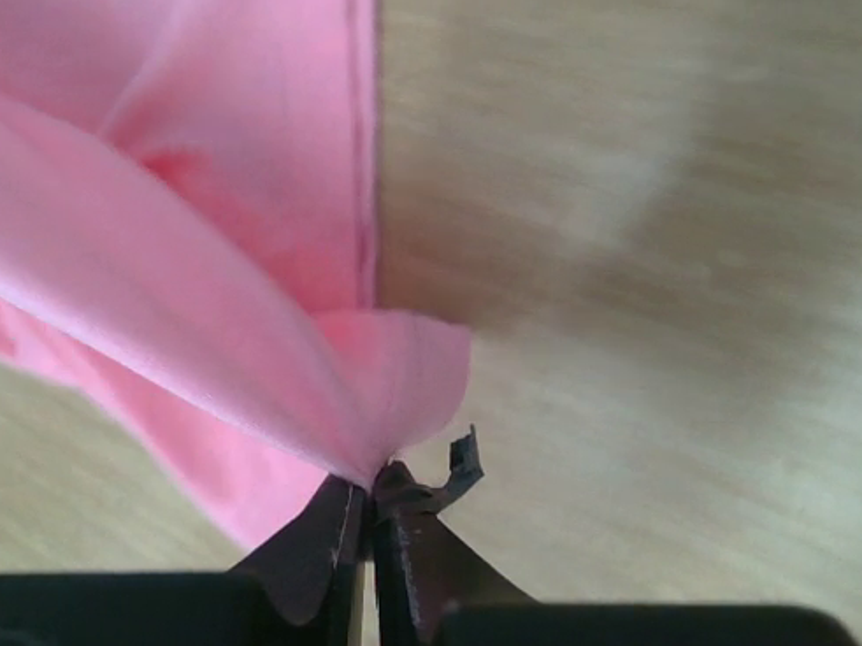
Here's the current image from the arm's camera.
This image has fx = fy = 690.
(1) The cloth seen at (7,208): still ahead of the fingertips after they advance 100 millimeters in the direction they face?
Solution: No
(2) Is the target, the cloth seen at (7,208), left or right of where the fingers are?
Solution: That's left.
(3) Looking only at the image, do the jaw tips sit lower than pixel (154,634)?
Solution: No.
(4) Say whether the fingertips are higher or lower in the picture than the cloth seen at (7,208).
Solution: In the picture, the fingertips appear lower than the cloth seen at (7,208).
